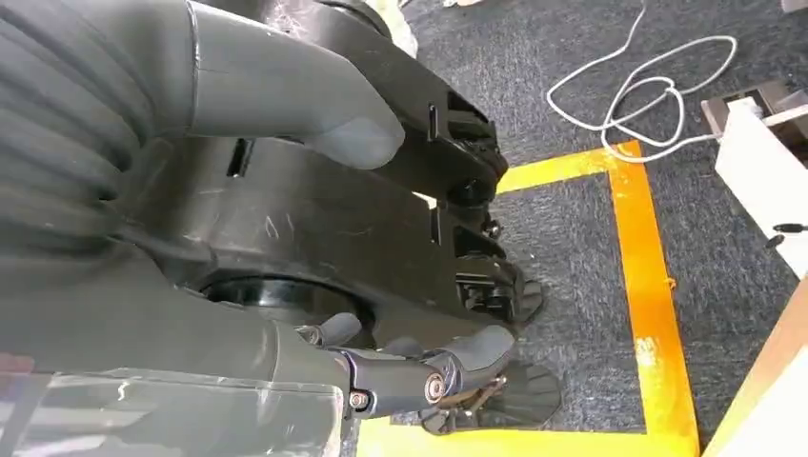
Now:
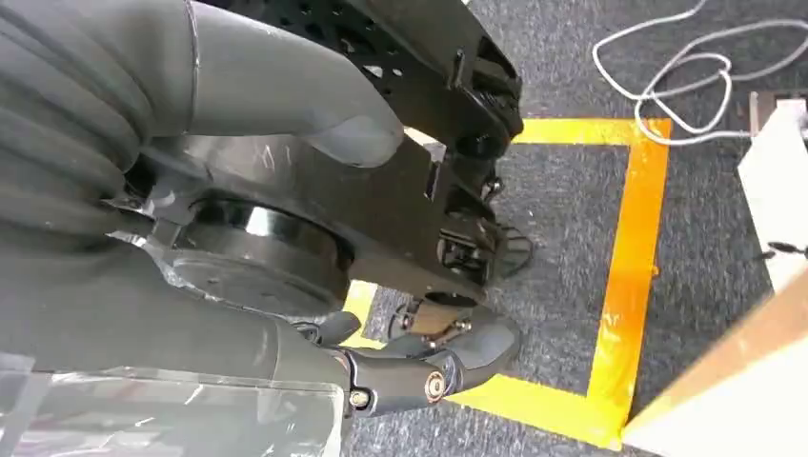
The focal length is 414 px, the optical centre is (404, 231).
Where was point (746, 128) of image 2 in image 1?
[708, 131]
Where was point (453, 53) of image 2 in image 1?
[426, 109]
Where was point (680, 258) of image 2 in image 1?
[692, 265]
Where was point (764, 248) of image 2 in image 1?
[770, 235]
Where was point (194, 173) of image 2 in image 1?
[198, 257]
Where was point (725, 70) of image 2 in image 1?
[671, 88]
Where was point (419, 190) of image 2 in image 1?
[425, 237]
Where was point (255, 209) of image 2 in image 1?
[265, 283]
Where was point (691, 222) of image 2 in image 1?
[690, 228]
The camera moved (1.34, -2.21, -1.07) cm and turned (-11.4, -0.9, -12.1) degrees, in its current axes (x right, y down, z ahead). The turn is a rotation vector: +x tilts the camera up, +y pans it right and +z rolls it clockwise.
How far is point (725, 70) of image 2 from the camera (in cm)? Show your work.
Match in image 1: (671, 88)
Lens distortion: small
Without the rotation = (671, 88) rotated by (11.4, 0.9, 12.1) degrees = (738, 55)
Parallax in y = 55 - 70 = -15 px
Pixels from centre = 55 - 231 = -176 px
Depth = (focal length * move down - pixels from centre * move ahead) / parallax = (414 * (-2.21) - (-176) * (-1.07)) / (-15) = (-914.94 - 188.32) / (-15) = -1103.26 / (-15) = 73.6 cm
